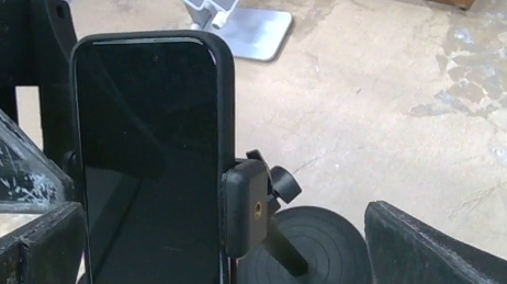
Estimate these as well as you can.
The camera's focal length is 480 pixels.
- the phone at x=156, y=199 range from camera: 0.200 m
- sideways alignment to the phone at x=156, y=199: 0.029 m left
